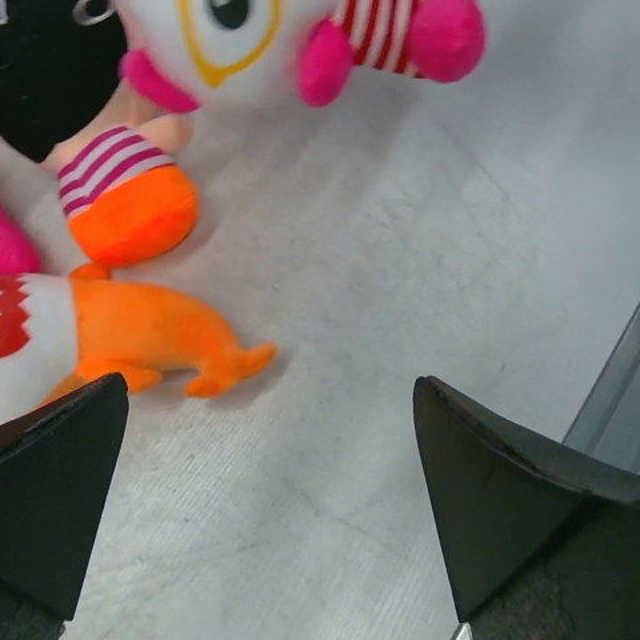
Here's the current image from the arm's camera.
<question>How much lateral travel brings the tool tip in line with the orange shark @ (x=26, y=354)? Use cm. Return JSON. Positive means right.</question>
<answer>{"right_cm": -13.9}</answer>
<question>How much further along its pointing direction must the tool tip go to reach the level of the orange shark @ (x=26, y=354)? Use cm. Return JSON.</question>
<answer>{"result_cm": 8.4}</answer>
